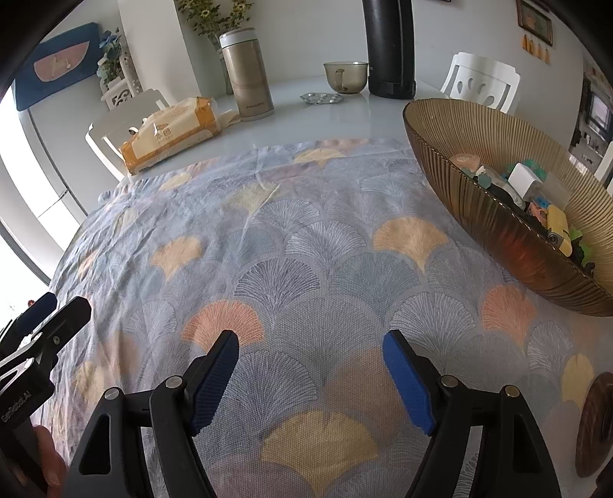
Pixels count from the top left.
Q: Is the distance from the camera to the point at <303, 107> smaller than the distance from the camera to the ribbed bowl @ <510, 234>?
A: no
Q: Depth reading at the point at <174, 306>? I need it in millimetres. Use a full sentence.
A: The depth at the point at <174, 306> is 151 mm.
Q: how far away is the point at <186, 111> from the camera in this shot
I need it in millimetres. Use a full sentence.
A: The point at <186, 111> lies at roughly 302 mm from the camera.
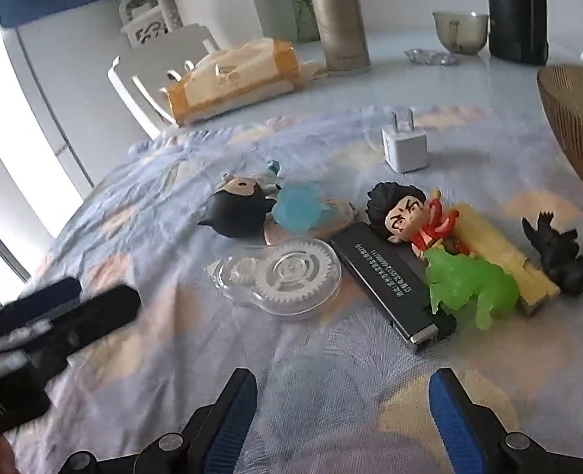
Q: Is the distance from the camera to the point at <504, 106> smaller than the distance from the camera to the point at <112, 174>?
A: yes
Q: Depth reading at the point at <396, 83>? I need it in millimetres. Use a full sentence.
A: The depth at the point at <396, 83> is 394 mm.
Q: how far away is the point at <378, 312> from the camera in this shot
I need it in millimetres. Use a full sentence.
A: The point at <378, 312> lies at roughly 152 mm from the camera.
